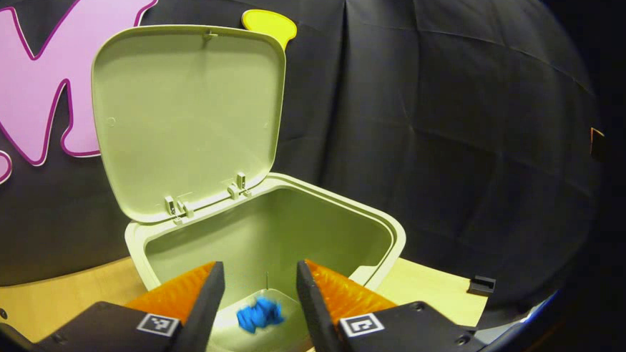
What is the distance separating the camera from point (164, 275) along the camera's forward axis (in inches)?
7.86

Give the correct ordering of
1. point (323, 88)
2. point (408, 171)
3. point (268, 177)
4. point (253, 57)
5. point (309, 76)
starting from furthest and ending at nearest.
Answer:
1. point (408, 171)
2. point (323, 88)
3. point (309, 76)
4. point (268, 177)
5. point (253, 57)

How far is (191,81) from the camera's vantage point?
15.3 centimetres

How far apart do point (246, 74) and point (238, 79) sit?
0.40 inches

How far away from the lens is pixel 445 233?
2.387ft

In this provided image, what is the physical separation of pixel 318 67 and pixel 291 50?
0.397ft

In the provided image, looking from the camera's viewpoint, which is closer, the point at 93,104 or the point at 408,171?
the point at 93,104

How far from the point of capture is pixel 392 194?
2.493 feet

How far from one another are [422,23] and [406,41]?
0.373 ft

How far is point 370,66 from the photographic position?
661mm

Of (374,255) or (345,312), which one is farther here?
(374,255)

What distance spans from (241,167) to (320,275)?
169mm

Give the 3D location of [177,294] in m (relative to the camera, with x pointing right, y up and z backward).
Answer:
(-0.061, -0.069, -0.084)

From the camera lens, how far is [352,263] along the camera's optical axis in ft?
0.84

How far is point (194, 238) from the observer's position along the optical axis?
22.7 centimetres

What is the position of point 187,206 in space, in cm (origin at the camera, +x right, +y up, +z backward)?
(-12.3, -3.7, -20.1)

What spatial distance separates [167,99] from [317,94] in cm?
51.7

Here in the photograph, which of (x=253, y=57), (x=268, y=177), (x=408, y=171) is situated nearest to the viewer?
(x=253, y=57)

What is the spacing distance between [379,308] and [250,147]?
21.5 cm

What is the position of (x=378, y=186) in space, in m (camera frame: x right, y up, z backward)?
(0.229, -0.042, -0.772)

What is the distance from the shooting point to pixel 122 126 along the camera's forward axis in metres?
0.12

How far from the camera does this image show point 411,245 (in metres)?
0.77

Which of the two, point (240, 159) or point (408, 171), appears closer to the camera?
point (240, 159)
